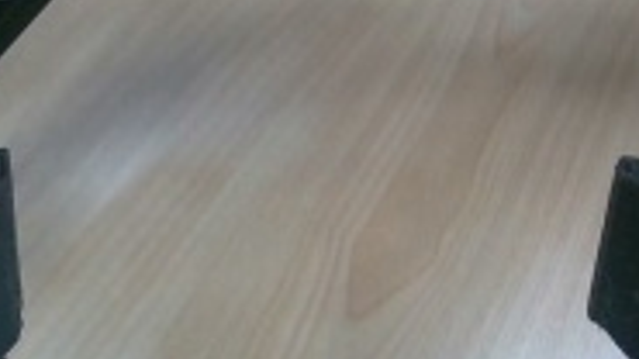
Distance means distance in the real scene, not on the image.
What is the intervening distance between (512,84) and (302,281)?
0.12 metres

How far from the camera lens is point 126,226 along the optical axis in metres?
0.22

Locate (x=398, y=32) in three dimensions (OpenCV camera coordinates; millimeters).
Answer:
(29, -56, 288)

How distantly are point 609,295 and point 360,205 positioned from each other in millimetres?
137

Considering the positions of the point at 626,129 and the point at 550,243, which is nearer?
the point at 550,243

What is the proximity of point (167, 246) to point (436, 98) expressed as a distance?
11.1 cm

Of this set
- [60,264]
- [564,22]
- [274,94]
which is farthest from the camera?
[564,22]

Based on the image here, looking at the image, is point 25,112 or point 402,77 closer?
point 25,112

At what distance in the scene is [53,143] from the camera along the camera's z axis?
0.23m

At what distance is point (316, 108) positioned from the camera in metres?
0.26

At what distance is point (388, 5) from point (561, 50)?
6.7cm

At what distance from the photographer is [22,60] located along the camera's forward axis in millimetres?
255

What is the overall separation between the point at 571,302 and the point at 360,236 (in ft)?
0.21

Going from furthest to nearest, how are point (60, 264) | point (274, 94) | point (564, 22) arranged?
point (564, 22)
point (274, 94)
point (60, 264)

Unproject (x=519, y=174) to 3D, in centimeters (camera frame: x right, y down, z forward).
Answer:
(6.4, -0.2, 25.3)

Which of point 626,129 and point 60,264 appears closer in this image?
point 60,264

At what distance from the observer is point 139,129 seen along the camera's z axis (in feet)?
0.80

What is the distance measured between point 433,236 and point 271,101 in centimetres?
7.2

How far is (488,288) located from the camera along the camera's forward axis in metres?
0.23

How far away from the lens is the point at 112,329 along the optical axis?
7.87 inches

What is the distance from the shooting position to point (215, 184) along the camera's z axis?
0.767 ft

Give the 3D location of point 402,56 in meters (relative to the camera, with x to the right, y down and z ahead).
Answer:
(0.030, -0.045, 0.280)

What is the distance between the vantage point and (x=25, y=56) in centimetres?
25.6
